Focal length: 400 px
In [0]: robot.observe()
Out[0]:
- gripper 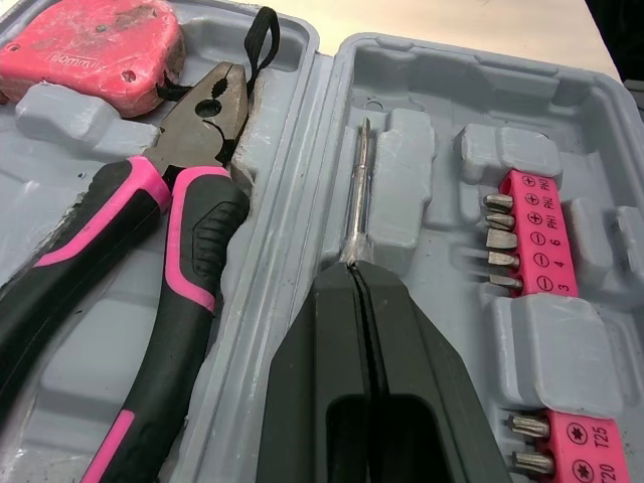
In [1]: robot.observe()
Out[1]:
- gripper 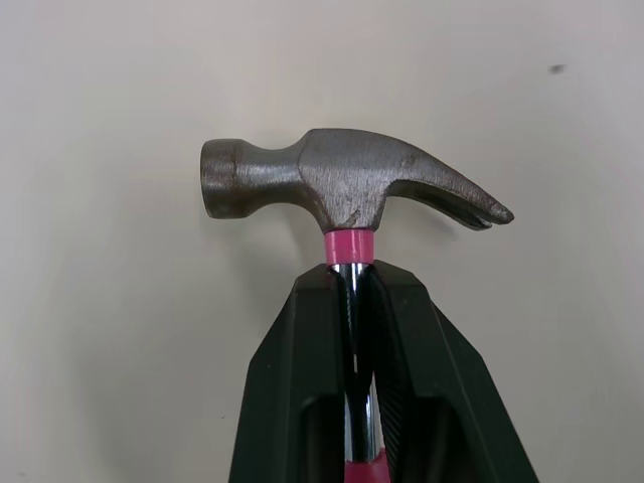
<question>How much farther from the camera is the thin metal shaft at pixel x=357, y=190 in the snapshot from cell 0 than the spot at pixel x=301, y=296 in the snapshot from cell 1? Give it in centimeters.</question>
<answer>5.3</answer>
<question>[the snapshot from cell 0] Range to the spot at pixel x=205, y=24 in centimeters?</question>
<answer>16.8</answer>
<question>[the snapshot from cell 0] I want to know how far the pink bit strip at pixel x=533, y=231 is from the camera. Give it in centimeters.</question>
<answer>12.2</answer>
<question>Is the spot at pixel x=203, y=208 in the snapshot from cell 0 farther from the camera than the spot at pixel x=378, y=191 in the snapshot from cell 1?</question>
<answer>yes</answer>
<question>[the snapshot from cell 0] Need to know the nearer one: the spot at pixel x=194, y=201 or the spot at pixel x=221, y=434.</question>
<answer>spot at pixel x=221, y=434</answer>
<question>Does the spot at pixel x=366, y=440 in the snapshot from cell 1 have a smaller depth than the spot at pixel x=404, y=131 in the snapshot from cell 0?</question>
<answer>yes</answer>
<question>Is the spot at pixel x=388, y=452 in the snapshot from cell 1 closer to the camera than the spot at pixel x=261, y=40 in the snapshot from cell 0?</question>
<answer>yes</answer>
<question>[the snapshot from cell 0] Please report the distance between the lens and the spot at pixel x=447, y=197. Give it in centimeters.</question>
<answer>13.6</answer>
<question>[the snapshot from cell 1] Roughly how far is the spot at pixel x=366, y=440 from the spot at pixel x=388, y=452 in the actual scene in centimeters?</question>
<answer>1.5</answer>
